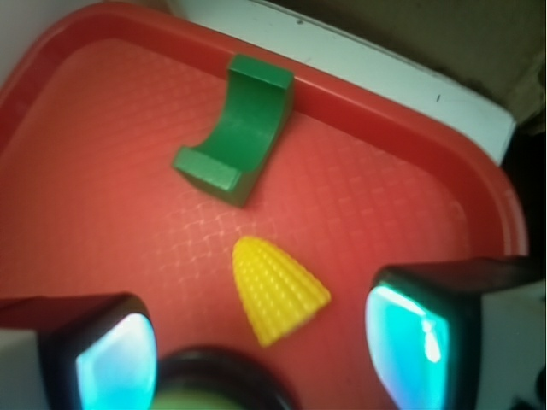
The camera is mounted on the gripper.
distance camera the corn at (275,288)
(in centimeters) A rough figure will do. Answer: 10 centimeters
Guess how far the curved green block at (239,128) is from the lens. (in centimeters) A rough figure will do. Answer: 14 centimeters
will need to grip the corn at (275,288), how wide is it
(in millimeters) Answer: 28 millimeters
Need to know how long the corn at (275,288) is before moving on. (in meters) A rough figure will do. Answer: 0.04 meters
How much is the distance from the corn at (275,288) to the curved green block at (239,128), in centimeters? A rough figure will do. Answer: 8 centimeters
